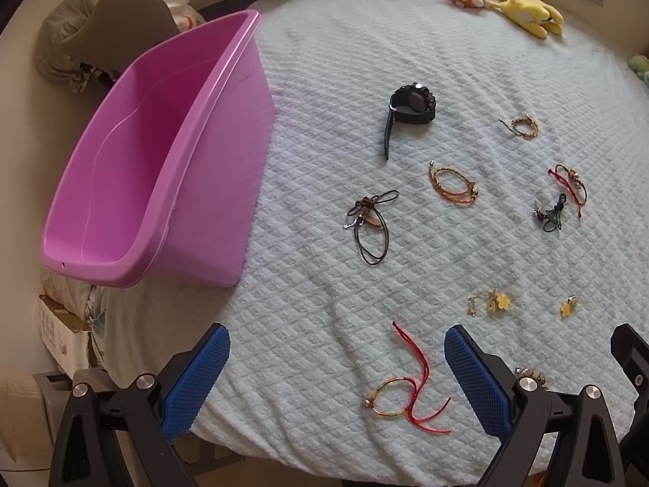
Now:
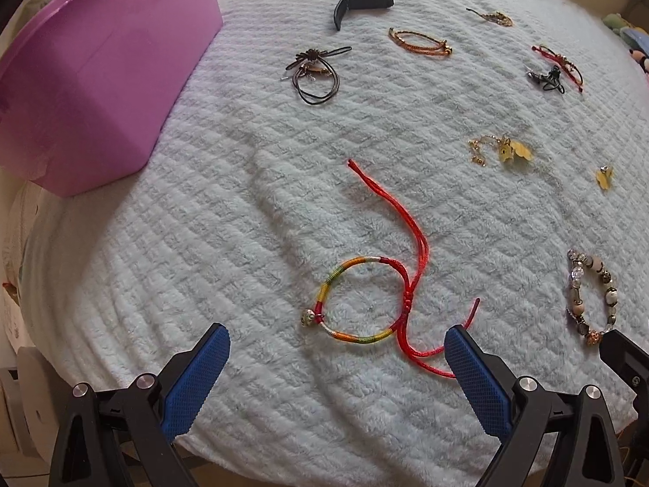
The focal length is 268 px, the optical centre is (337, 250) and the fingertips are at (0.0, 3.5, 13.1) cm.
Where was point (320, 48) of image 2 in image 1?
[373, 189]
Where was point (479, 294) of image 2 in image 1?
[452, 393]
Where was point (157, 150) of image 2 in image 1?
[246, 270]
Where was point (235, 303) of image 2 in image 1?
[325, 393]
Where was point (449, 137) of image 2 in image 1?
[456, 295]
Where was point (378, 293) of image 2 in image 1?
[400, 391]
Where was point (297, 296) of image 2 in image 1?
[360, 391]
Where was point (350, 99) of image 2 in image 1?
[396, 260]
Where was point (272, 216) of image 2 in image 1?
[347, 349]
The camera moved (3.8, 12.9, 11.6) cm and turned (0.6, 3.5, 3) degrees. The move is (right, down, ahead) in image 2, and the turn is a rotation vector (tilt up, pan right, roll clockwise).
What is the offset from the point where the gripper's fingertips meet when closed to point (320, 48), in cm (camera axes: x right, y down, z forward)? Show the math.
Same point in image 1: (373, 189)
Lens distortion: too large to triangulate
Depth by eye ≈ 21.5 cm
Right of the camera ≈ -1.8 cm
Down from the camera ≈ -20.5 cm
Offset = (right, down, depth) - fingertips = (-1.8, -20.5, 21.5) - (0.0, 3.5, 13.1) = (-1.8, -24.0, 8.4) cm
Between the fingers? no
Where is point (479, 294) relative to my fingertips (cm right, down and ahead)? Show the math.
Same point in image 1: (452, 393)
Lens distortion: too large to triangulate
Depth by eye ≈ 13.7 cm
Right of the camera ≈ 8.1 cm
Down from the camera ≈ 2.5 cm
Offset = (right, down, depth) - fingertips = (8.1, 2.5, 13.7) - (0.0, 3.5, 13.1) = (8.1, -1.0, 0.6) cm
Between the fingers? no
